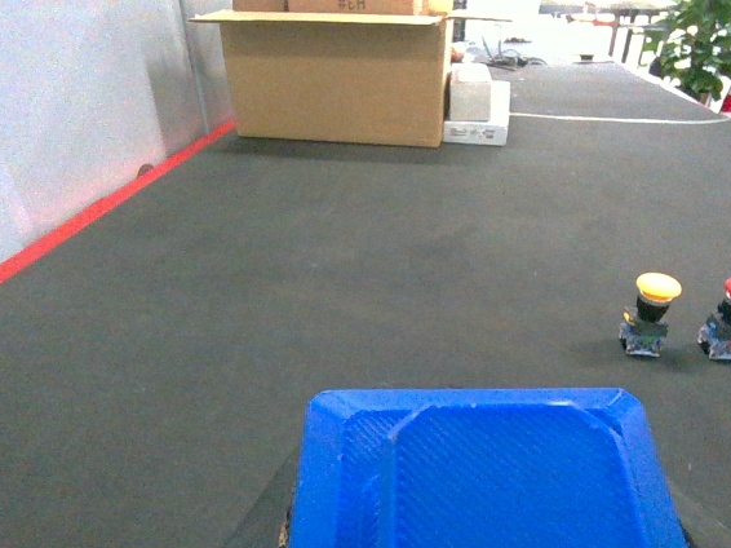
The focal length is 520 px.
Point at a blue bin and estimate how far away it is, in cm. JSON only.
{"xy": [453, 504], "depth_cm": 6.3}
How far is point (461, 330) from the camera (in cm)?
55.9
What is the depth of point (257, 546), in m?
0.064
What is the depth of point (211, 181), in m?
0.938
